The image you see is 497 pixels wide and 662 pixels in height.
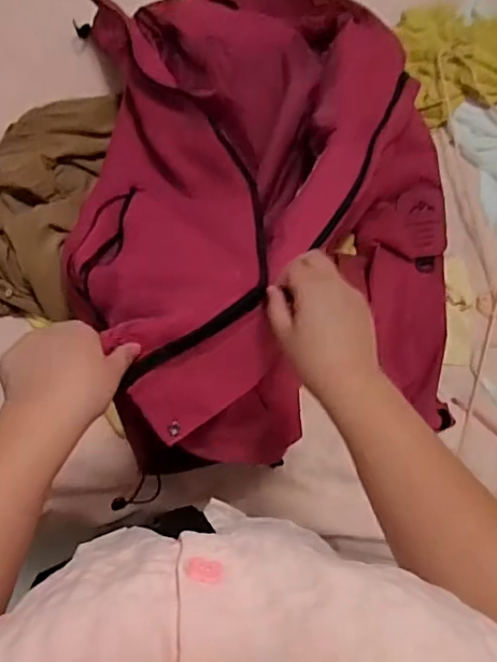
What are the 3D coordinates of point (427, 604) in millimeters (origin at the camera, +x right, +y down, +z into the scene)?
(74, 112, 239)

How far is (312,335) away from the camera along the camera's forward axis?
430 millimetres

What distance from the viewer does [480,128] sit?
0.90m

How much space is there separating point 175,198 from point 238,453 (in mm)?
285

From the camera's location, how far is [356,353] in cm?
42.5

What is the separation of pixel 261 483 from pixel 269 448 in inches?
6.63

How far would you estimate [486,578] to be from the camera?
1.183 ft

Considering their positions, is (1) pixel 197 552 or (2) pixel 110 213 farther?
(2) pixel 110 213

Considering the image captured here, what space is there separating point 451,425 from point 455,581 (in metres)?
0.47

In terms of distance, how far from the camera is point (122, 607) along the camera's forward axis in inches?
8.85

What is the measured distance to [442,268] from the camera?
0.85 metres

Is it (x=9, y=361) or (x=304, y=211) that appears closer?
(x=9, y=361)

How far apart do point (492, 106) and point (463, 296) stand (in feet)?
0.87

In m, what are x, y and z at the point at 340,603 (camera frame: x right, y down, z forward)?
(0.037, 0.109, 0.231)

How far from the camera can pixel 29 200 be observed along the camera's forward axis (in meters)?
0.77

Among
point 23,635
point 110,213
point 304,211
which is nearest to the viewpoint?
point 23,635

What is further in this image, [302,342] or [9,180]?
[9,180]

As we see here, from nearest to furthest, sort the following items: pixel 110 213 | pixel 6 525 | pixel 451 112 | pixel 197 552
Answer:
1. pixel 197 552
2. pixel 6 525
3. pixel 110 213
4. pixel 451 112

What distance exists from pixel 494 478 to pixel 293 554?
2.093ft

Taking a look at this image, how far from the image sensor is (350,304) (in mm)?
444

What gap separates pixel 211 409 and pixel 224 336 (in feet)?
0.20

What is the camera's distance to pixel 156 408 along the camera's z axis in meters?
0.49

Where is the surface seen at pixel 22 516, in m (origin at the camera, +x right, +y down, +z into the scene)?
(-0.136, 0.111, 0.344)
